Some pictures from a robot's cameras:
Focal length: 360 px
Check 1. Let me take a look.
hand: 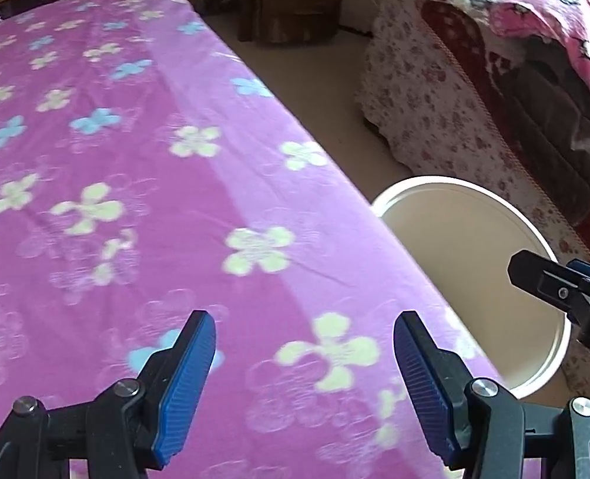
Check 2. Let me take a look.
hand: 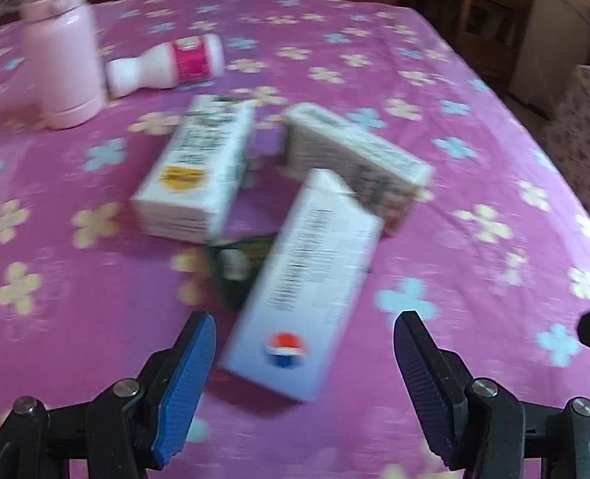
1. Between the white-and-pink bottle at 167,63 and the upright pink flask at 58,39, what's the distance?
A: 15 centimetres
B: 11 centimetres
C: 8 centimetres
B: 11 centimetres
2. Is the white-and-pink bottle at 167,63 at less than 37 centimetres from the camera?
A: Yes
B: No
A: Yes
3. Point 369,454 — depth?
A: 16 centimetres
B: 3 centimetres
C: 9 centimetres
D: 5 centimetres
A: 16 centimetres
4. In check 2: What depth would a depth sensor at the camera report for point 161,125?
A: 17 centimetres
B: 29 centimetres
B: 29 centimetres
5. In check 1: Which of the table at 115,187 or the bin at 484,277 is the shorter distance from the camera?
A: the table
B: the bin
A: the table
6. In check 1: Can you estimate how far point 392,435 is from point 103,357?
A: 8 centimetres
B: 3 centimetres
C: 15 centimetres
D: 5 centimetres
C: 15 centimetres
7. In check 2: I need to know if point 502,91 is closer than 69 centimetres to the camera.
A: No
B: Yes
A: No
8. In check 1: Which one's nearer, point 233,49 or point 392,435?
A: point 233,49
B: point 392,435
B: point 392,435
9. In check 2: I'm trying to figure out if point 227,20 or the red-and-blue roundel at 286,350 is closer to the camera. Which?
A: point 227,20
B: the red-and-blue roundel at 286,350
B: the red-and-blue roundel at 286,350
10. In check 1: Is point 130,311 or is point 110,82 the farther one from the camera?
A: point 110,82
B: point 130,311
A: point 110,82
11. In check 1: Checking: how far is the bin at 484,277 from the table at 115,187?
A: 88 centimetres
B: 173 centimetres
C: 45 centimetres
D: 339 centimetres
C: 45 centimetres
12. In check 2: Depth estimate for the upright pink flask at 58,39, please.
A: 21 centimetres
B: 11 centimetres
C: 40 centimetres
A: 21 centimetres
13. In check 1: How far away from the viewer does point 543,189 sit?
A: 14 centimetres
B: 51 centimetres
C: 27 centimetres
B: 51 centimetres
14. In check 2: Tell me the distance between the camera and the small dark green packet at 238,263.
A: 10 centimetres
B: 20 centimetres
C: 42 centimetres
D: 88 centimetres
B: 20 centimetres
